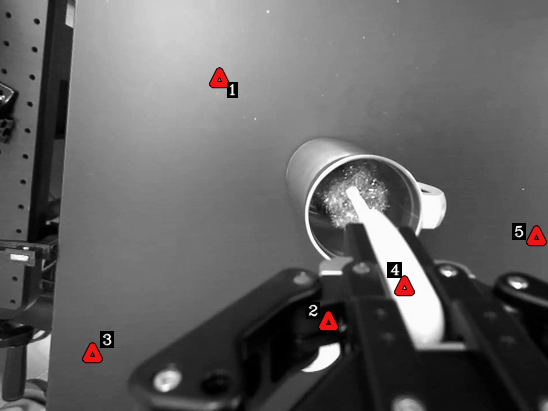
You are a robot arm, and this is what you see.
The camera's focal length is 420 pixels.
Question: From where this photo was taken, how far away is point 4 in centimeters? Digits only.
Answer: 12.3

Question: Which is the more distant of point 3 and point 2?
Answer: point 3

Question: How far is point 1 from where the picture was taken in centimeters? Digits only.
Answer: 49.4

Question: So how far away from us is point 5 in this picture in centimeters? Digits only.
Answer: 52.9

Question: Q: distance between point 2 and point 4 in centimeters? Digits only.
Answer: 2.5

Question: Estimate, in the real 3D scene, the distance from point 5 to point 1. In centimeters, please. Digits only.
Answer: 45.2

